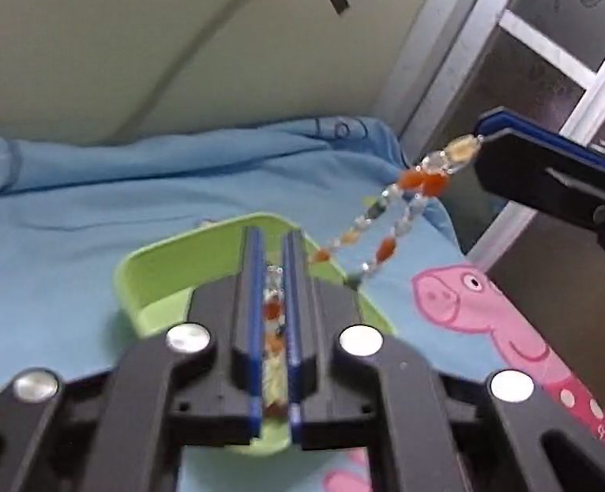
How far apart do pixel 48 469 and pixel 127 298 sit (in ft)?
0.864

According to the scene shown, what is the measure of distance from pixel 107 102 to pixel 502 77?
50.0 cm

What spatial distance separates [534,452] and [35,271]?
0.367m

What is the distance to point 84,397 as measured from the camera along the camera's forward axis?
7.0cm

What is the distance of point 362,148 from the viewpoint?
0.610 meters

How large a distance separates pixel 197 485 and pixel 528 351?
368 mm

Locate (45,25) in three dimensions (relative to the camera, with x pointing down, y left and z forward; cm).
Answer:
(-16.1, 19.8, 30.8)

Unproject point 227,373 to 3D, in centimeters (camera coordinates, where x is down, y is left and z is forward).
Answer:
(2.1, 1.2, 7.8)

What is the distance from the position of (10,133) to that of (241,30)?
0.789ft

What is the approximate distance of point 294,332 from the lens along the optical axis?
84 mm

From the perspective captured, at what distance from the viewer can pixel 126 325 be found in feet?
1.137

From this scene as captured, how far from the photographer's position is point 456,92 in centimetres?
64.1

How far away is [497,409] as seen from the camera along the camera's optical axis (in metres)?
0.065

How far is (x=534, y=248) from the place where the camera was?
60.0 centimetres

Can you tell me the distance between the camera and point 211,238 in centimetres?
38.2

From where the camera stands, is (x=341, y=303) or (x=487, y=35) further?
(x=487, y=35)

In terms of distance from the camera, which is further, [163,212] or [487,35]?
[487,35]

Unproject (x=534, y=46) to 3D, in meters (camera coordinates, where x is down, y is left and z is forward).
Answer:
(-0.241, -0.307, 0.543)

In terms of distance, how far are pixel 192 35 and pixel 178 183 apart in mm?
140

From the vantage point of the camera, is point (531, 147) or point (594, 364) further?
point (594, 364)

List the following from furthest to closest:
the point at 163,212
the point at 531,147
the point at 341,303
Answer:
the point at 163,212, the point at 531,147, the point at 341,303

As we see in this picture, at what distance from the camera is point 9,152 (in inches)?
13.55

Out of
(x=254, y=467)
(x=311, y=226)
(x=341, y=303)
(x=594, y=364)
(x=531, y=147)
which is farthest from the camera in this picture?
(x=594, y=364)
